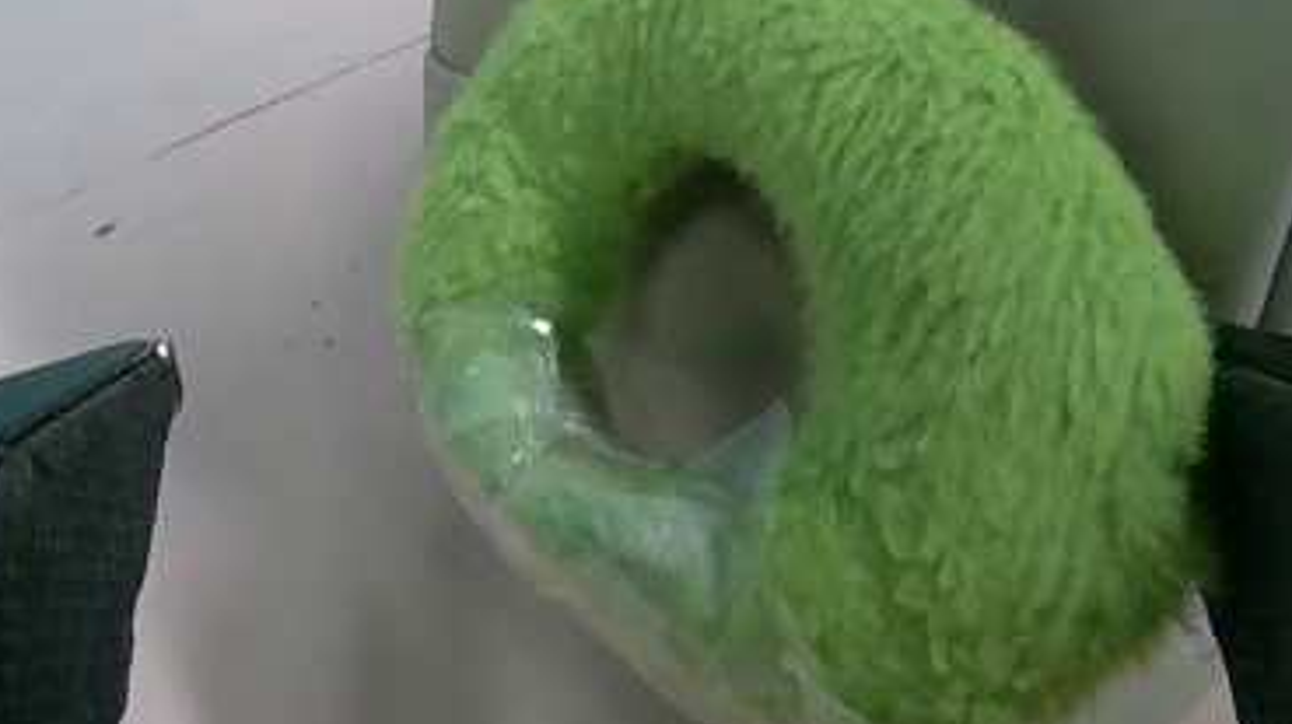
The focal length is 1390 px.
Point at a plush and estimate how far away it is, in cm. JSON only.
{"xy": [968, 536], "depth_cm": 8.5}
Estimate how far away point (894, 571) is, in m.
0.086
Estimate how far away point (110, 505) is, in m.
0.088
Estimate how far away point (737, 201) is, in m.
0.109
